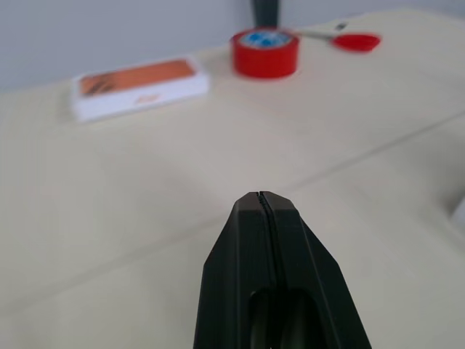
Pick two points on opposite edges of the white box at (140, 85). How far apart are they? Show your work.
Physical size ≈ 19.1 cm
Edge pixels: (71, 101), (204, 71)
Size in the image = √((204 − 71)² + (101 − 71)²) = 136 px
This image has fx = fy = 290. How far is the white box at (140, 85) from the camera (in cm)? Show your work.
Distance = focal length × physical size / size in the image = 290 × 19.1 / 136 = 40.7 cm
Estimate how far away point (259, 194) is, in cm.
9.3
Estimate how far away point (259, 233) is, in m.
0.068
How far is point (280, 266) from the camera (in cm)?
6.1
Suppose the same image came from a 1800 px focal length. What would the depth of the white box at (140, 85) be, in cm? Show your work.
Distance = focal length × physical size / size in the image = 1800 × 19.1 / 136 = 252.8 cm
